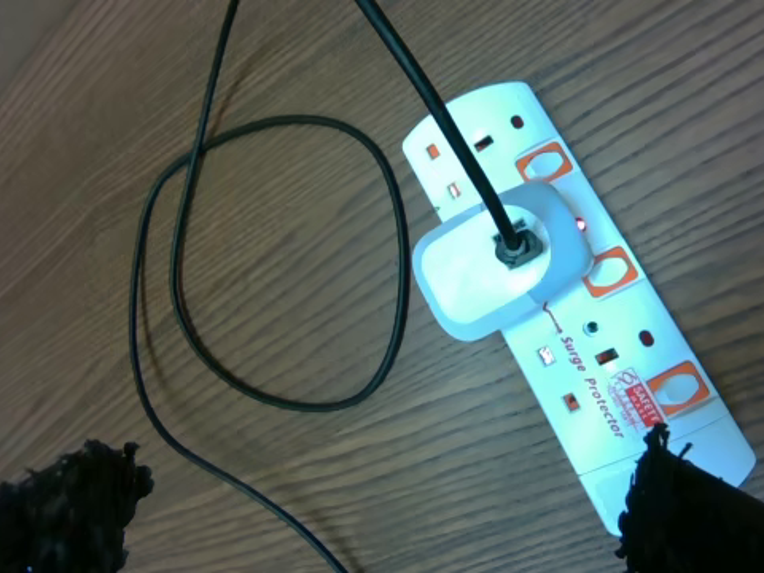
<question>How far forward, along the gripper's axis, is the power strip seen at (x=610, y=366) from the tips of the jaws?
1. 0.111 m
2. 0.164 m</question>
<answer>1.</answer>
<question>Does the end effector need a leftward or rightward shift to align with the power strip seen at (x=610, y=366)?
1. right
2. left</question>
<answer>1.</answer>
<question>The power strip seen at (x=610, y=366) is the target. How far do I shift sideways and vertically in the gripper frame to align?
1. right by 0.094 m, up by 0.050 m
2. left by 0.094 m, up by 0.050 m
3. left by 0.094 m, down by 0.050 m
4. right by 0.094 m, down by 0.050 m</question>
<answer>4.</answer>
